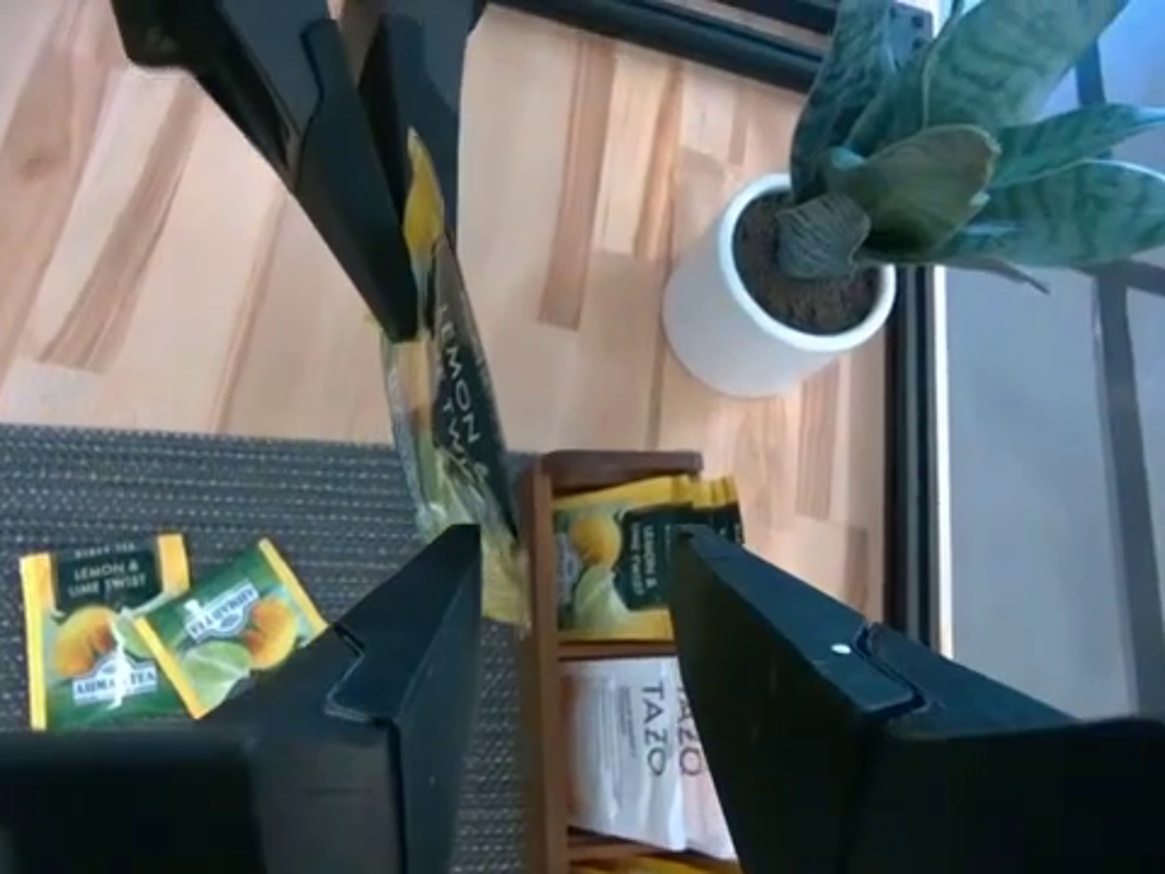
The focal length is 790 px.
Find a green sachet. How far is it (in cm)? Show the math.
Position in the image: (224, 632)
Endpoints: (165, 671), (299, 584)
Size in the image = √((299 - 165)² + (671 - 584)²) = 160 px
Physical size ≈ 6.5 cm
Depth = focal length · physical size / size in the image = 790 · 6.5 / 160 = 32.1 cm
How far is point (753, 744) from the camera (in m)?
0.080
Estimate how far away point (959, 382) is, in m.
1.525
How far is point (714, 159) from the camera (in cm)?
47.8
